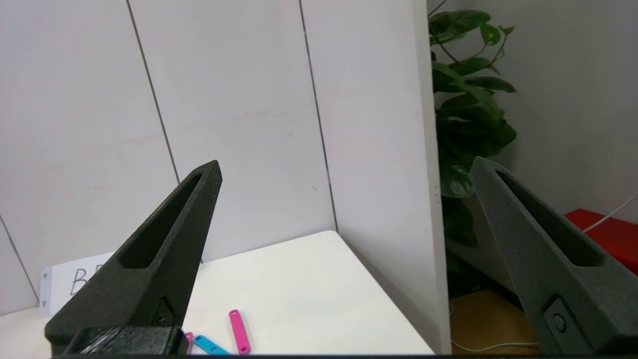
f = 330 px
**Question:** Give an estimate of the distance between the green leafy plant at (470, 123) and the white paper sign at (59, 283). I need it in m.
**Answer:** Around 1.36 m.

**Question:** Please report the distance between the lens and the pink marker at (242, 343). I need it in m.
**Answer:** Around 0.58 m.

